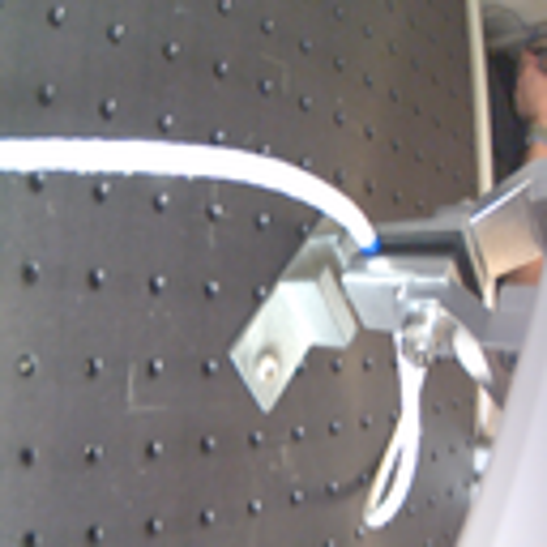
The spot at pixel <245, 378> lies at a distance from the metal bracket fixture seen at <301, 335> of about 3 centimeters.
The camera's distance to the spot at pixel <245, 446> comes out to 19 centimeters.
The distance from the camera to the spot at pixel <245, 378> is 19 centimeters.
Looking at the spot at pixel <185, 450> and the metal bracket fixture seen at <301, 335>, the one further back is the metal bracket fixture seen at <301, 335>.
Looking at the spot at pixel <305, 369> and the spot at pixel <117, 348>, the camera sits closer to the spot at pixel <117, 348>.
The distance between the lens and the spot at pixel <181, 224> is 18 centimeters.
